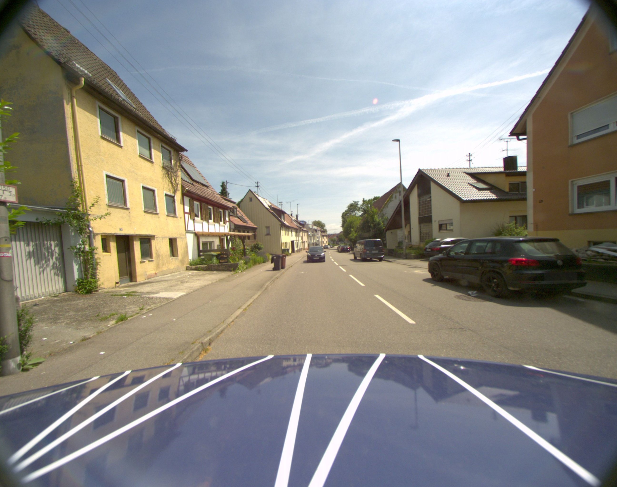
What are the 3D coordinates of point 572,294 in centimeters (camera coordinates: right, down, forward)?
(585, 110, 483)

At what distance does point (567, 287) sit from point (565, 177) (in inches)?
299

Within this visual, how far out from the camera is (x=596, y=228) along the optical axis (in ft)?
27.3

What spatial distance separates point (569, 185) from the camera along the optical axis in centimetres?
907

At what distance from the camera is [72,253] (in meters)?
6.50

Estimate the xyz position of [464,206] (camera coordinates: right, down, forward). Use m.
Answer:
(11.90, -3.04, 16.69)

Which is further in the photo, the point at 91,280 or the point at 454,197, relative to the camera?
the point at 454,197

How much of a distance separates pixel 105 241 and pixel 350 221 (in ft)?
153

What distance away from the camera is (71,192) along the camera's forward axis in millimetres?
6770

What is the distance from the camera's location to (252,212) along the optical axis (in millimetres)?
29636

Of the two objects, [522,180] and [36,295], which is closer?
[36,295]

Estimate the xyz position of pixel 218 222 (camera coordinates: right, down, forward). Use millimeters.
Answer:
(-7257, -1874, 17291)

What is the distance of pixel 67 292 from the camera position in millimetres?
6453

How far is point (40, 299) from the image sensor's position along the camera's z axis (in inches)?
235

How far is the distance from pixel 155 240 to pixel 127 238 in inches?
54.6

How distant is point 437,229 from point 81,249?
74.3 feet

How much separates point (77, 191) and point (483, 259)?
41.5ft

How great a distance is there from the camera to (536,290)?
5.05 metres

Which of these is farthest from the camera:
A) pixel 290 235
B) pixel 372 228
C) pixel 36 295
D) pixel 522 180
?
pixel 290 235

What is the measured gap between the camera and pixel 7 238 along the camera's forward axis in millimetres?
2704

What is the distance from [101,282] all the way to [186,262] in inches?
198

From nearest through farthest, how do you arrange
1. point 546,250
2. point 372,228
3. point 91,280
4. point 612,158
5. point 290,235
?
1. point 546,250
2. point 91,280
3. point 612,158
4. point 372,228
5. point 290,235

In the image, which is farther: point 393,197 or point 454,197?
point 393,197
